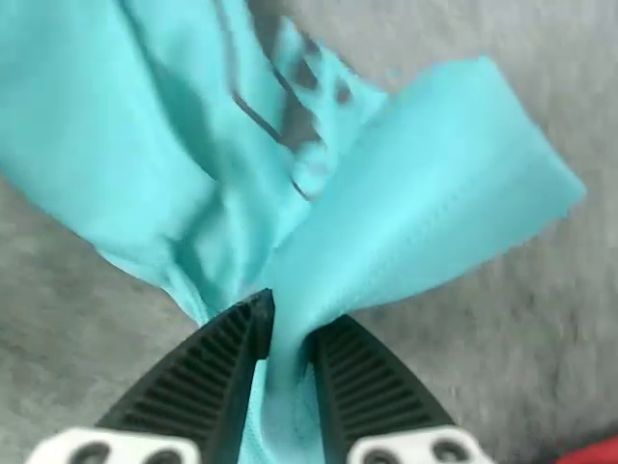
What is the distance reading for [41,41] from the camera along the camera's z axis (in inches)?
7.09

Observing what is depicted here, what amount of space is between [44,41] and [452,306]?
0.720 ft

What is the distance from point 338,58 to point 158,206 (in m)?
0.104

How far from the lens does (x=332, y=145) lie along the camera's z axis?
191 mm

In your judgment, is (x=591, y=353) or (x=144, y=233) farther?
(x=591, y=353)

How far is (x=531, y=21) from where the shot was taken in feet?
0.664

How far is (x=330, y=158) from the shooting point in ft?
0.623

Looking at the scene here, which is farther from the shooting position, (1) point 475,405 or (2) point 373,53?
(1) point 475,405

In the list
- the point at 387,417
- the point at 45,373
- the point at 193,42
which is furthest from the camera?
the point at 45,373

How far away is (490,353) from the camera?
0.740 ft

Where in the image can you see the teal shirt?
(406, 193)

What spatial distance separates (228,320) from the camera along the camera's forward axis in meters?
0.114

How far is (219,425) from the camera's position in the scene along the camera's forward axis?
0.270 ft

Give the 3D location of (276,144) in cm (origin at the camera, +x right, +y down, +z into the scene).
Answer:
(-1.8, -3.9, 19.1)

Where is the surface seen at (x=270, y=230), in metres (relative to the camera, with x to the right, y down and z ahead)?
(-0.021, -0.001, 0.191)

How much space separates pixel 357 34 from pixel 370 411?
168 millimetres

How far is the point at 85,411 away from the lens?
21.5 cm
